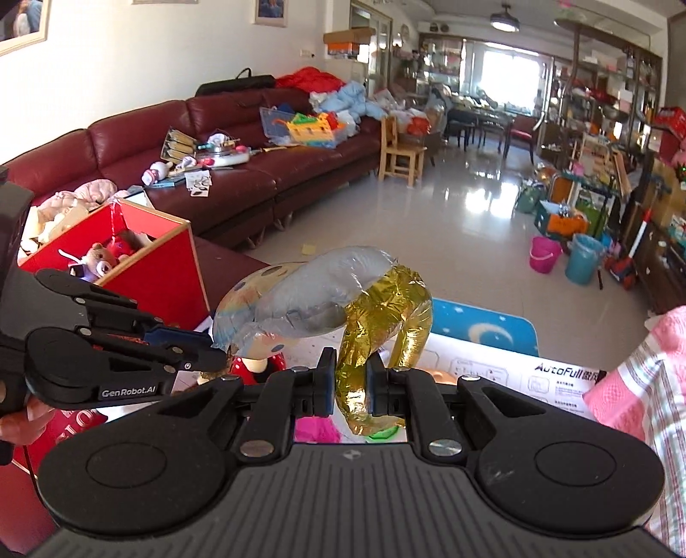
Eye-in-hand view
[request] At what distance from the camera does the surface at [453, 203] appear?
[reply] about 2.49 m
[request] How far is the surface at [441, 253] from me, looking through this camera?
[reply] about 1.83 m
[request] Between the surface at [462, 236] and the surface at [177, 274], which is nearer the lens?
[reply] the surface at [177, 274]
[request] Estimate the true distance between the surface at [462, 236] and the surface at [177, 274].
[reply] about 1.86 m
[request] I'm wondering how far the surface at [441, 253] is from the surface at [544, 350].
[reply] about 0.85 m
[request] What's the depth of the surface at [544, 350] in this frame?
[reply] about 1.17 m
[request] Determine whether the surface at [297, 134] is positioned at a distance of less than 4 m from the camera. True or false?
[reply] true
